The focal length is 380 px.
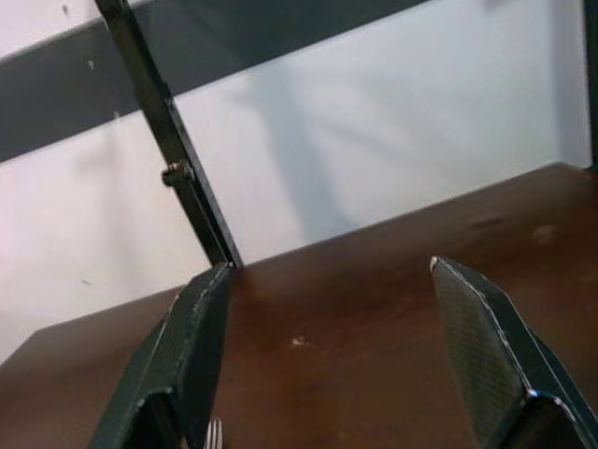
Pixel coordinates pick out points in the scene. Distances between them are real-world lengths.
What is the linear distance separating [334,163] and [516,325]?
70.3cm

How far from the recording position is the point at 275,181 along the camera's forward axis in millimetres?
770

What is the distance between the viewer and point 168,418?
0.067 metres

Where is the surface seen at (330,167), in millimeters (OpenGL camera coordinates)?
(57, 112, -768)

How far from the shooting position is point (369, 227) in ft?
2.089

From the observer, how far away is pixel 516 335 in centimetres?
7.5

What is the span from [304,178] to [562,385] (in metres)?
0.717

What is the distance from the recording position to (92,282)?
813 millimetres

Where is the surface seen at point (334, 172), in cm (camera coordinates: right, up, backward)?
(6.7, 10.3, -77.2)

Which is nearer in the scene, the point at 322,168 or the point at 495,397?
the point at 495,397

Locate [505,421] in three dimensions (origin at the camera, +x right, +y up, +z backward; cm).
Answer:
(3.8, -3.6, -7.0)

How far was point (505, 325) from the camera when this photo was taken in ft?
0.251

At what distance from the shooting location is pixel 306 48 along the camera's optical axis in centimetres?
67.9

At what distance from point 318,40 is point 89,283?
2.225ft

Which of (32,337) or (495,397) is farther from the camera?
(32,337)

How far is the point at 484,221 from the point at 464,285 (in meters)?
0.476

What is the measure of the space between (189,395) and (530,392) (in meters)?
0.061

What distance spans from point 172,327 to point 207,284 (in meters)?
0.017

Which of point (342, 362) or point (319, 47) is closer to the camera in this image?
point (342, 362)

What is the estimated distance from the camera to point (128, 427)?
0.062 m

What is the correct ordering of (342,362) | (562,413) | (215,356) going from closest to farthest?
(562,413) → (215,356) → (342,362)

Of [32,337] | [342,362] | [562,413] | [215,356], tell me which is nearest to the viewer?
[562,413]

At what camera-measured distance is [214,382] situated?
86 mm
